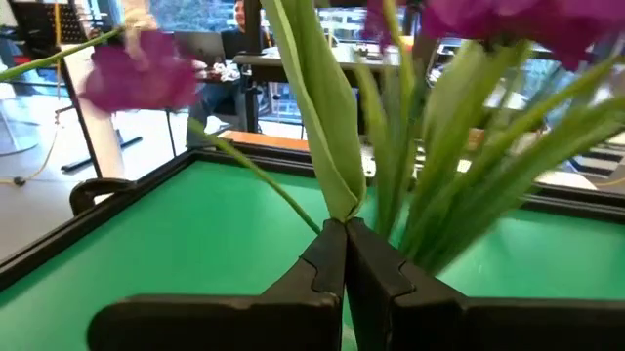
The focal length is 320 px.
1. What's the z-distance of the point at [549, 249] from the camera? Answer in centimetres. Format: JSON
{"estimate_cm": 37.9}
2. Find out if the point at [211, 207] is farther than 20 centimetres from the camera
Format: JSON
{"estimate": true}
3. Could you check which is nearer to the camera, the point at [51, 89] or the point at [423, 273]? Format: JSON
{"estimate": "point at [423, 273]"}
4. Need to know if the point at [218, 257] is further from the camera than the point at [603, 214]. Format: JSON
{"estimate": false}
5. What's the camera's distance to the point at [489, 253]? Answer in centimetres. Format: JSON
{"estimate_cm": 36.8}
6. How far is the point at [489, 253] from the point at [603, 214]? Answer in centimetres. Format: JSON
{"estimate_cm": 21.3}
